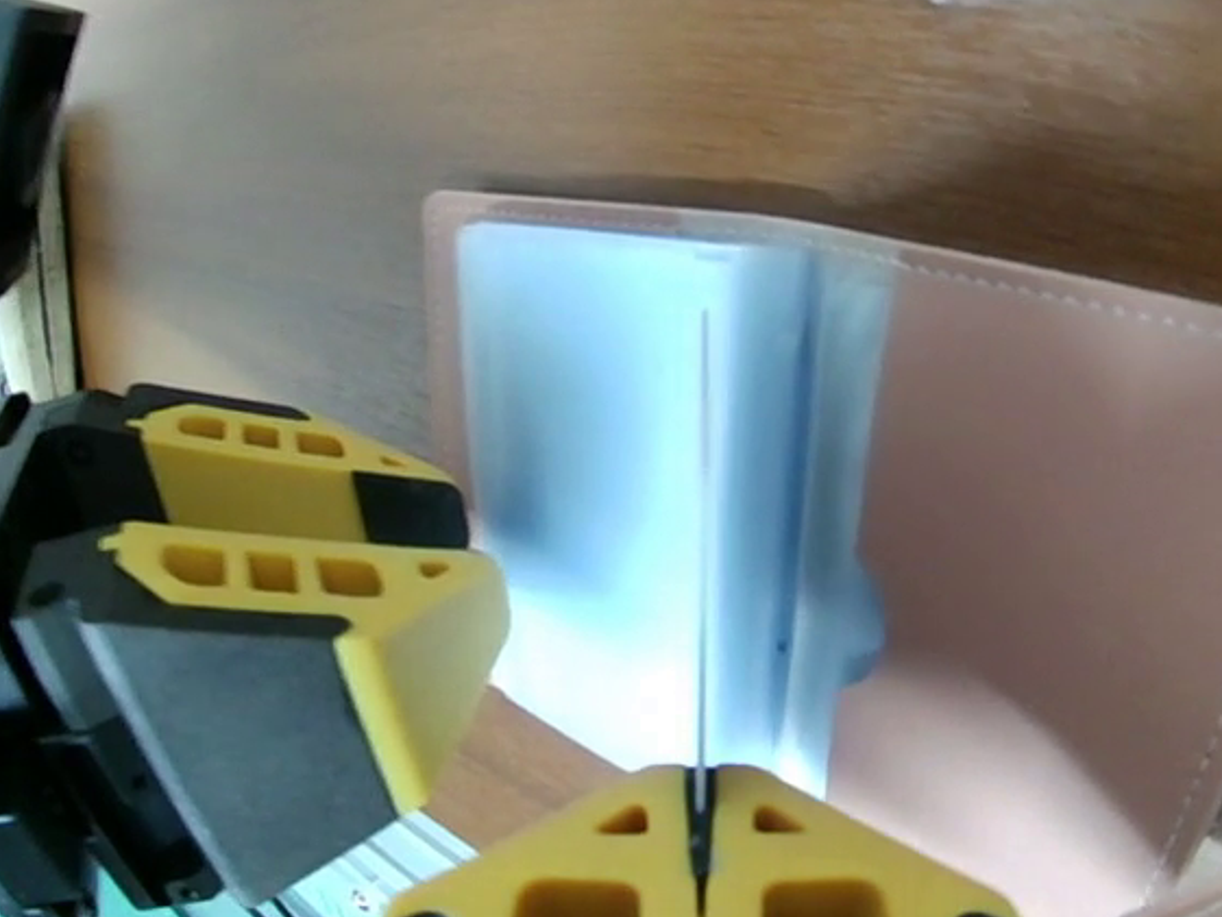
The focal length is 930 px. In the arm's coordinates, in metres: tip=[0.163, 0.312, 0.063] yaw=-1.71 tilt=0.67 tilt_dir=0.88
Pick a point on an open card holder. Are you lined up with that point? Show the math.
Open card holder: pixel (1094, 515)
Where the gripper would land if it went straight down: (873, 665)
Offset right in the image ~ 0.028 m
Offset up in the image ~ 0.027 m
Image right, in the arm's axes = (cos(yaw), sin(yaw)) = (cos(-1.71), sin(-1.71)) = (-0.139, -0.990)
Image up, in the arm's axes = (-sin(yaw), cos(yaw)) = (0.990, -0.139)
Move = offset right * image right + offset up * image up = 0.028 * (-0.139, -0.990) + 0.027 * (0.990, -0.139) = (0.023, -0.031) m
Goal = tip + move = (0.163, 0.312) + (0.023, -0.031) = (0.186, 0.281) m
Length of the move = sqrt(0.023**2 + (-0.031)**2) = 0.039 m
Lined up (within 0.02 m)? 0.039 >= 0.02, so no
